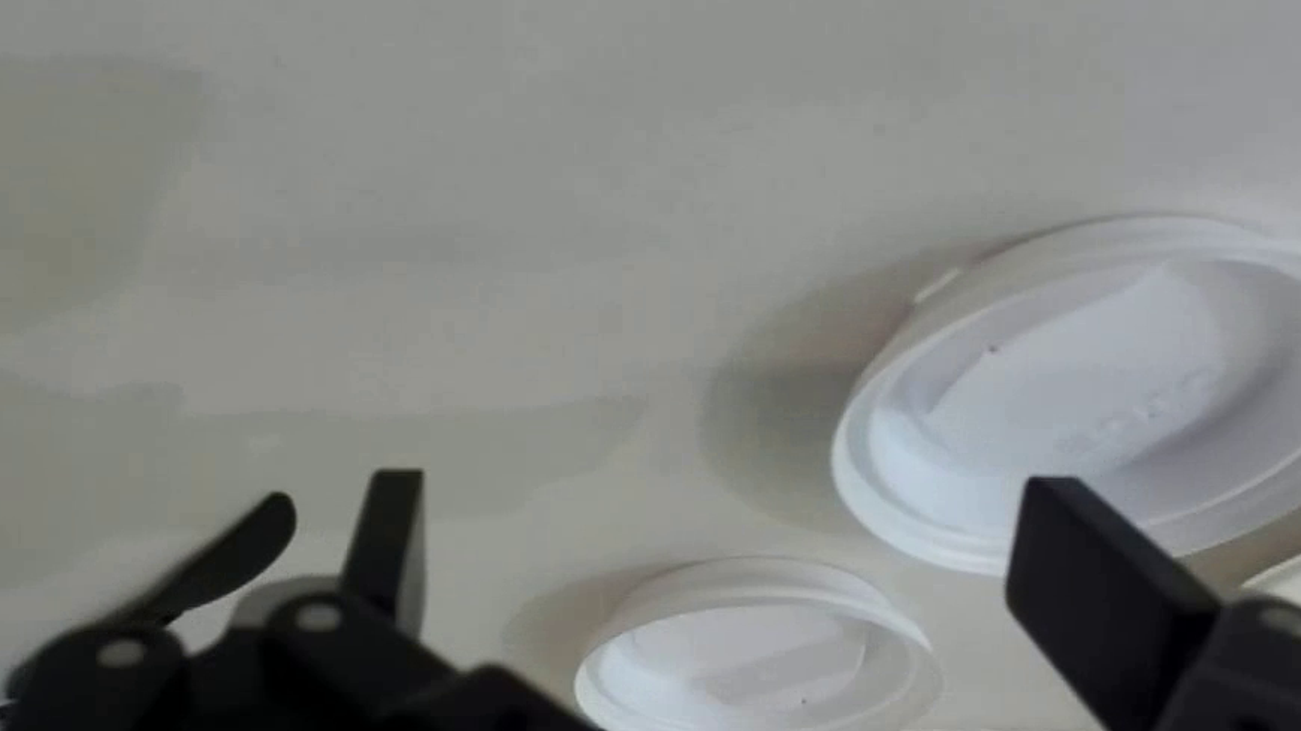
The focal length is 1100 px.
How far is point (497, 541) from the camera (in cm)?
27.0
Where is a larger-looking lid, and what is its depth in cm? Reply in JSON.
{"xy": [1116, 377], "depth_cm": 20.7}
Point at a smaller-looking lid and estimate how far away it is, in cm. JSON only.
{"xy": [740, 668], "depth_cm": 30.4}
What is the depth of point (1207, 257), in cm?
17.8
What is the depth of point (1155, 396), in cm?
21.0
